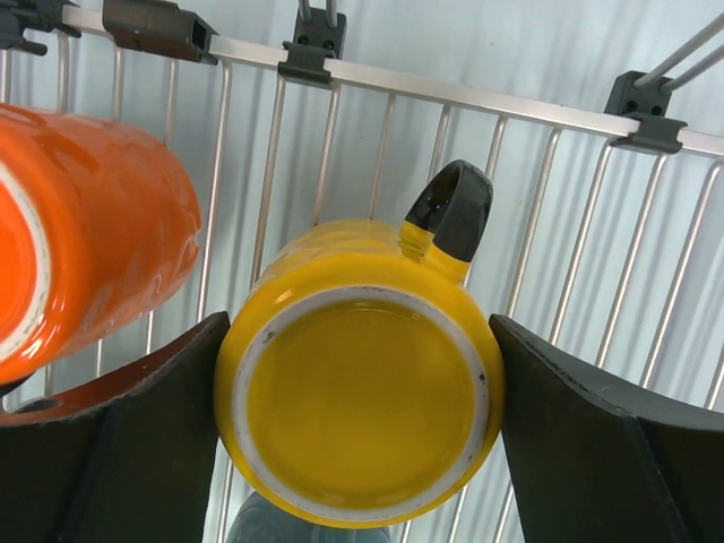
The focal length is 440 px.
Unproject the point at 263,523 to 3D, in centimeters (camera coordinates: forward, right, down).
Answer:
(19.9, -4.7, 11.3)

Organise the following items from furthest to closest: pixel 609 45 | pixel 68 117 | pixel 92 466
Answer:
pixel 609 45 → pixel 68 117 → pixel 92 466

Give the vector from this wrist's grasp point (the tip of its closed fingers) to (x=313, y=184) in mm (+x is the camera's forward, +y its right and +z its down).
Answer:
(83, -27, -64)

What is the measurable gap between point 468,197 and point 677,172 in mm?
162

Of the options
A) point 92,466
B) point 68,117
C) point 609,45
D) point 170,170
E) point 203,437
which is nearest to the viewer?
point 92,466

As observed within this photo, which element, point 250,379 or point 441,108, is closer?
point 250,379

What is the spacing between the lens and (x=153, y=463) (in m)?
0.09

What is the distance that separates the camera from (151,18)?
142mm

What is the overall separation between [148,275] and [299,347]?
0.244 ft

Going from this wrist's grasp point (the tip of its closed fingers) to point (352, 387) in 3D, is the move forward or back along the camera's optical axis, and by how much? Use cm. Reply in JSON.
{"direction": "back", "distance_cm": 3.0}

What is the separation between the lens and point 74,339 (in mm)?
129

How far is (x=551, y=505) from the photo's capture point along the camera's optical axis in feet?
0.32

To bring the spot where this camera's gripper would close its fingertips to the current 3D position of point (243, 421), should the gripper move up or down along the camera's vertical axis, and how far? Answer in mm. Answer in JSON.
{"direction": "down", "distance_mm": 22}

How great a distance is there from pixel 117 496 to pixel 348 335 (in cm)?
6.0

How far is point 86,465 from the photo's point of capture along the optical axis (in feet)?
0.22

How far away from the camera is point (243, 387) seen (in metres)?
0.12

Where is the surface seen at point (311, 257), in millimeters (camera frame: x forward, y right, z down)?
(117, -15, -4)

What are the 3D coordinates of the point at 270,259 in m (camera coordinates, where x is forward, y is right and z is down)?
(0.240, -0.052, -0.008)

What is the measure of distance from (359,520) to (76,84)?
0.808 feet

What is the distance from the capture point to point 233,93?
0.23 meters

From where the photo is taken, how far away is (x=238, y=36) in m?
0.22

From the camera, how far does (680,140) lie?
16.2 cm

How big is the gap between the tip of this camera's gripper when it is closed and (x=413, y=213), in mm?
57

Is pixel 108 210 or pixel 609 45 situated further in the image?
pixel 609 45

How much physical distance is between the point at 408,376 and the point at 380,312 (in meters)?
0.02

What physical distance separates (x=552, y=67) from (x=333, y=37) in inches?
4.60

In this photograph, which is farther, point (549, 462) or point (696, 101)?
point (696, 101)
